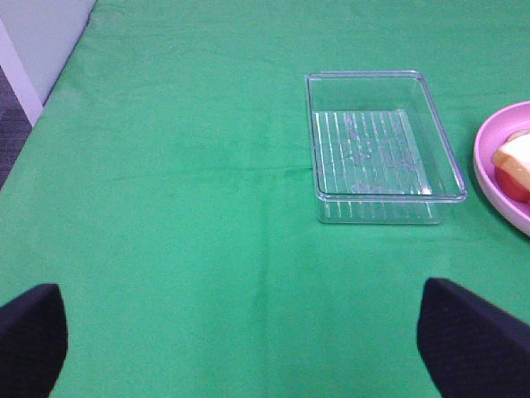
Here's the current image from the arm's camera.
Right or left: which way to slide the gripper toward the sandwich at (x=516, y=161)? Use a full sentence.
Aligning the TCP with the sandwich at (x=516, y=161) requires a shift to the right.

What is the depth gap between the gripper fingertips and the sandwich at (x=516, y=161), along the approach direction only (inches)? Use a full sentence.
Moving straight along its axis, the tool tip reaches the level of the sandwich at (x=516, y=161) after 13 inches.

